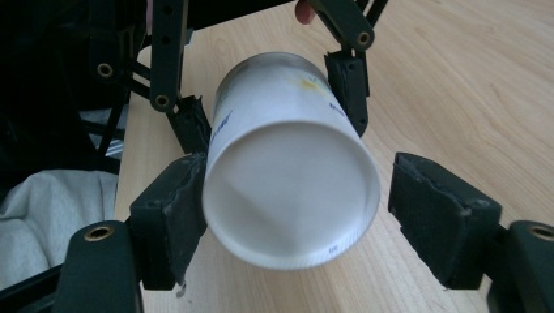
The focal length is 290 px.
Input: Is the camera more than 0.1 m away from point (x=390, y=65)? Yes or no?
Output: yes
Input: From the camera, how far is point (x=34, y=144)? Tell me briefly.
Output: Roughly 0.322 m.
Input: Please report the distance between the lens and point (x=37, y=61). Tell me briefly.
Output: 0.330 m or so.
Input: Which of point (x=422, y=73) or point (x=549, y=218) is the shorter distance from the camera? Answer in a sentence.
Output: Pretty sure it's point (x=549, y=218).
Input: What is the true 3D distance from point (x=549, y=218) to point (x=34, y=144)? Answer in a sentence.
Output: The distance is about 0.472 m.
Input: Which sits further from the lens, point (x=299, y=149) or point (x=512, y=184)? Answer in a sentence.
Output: I think point (x=512, y=184).
